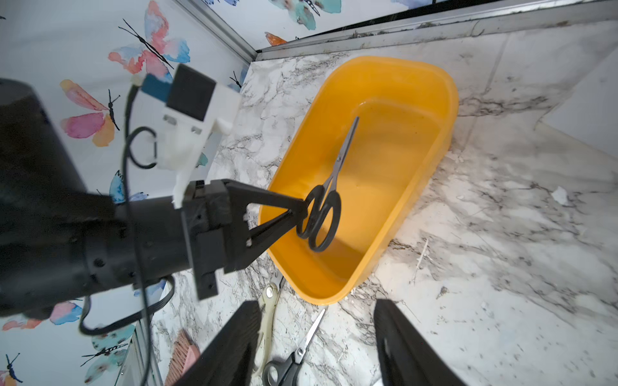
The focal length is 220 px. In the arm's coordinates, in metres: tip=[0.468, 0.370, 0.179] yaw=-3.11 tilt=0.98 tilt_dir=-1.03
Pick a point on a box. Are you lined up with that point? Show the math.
Box: pixel (418, 99)
Going straight down, the gripper lands at: (407, 294)
Gap right in the image ≈ 0.044 m
Gap up in the image ≈ 0.193 m
Image right, in the arm's axes = (cos(yaw), sin(yaw)) = (cos(-3.11), sin(-3.11)) = (-1.000, -0.032)
Image up, in the arm's axes = (-sin(yaw), cos(yaw)) = (0.032, -1.000)
Move = gap right * image right + gap up * image up = 0.044 * (-1.000, -0.032) + 0.193 * (0.032, -1.000) = (-0.038, -0.194) m
Goal = tip + move = (0.468, 0.370) + (-0.038, -0.194) = (0.430, 0.176) m
Length of the move = sqrt((-0.038)^2 + (-0.194)^2) = 0.198 m
Lined up (within 0.02 m)? 0.198 >= 0.02, so no
